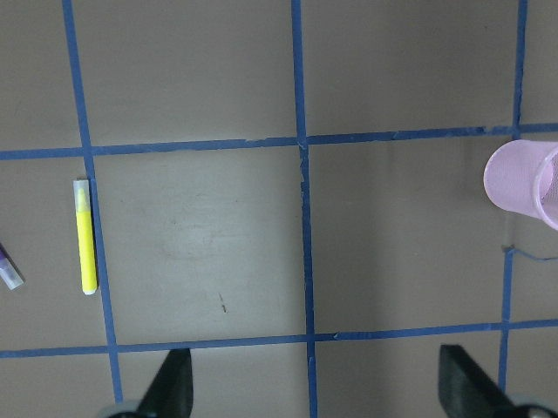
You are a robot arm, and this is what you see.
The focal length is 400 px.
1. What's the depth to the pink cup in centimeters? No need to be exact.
39 centimeters
